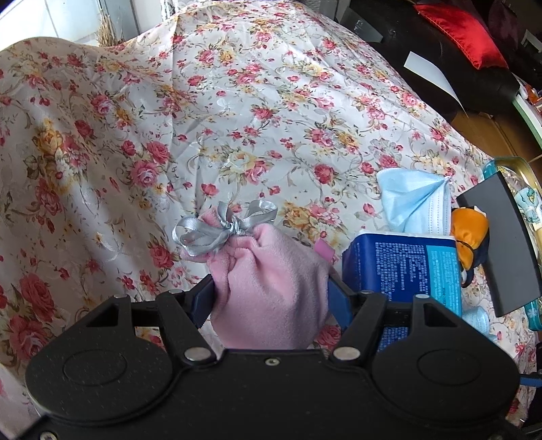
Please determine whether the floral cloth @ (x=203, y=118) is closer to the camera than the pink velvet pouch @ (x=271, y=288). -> No
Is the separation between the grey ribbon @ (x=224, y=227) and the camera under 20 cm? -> Yes
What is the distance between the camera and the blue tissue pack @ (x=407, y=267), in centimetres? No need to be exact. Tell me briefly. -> The distance between the lens and the blue tissue pack @ (x=407, y=267) is 15 cm.
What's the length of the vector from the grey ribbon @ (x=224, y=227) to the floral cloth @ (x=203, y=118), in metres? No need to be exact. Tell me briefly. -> The estimated distance from the floral cloth @ (x=203, y=118) to the grey ribbon @ (x=224, y=227) is 0.17 m.
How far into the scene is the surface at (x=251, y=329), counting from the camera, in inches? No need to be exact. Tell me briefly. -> The camera sees the surface at (x=251, y=329) at a depth of 5 in.
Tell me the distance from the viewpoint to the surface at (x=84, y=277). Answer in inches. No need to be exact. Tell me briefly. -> The camera is separated from the surface at (x=84, y=277) by 5 in.
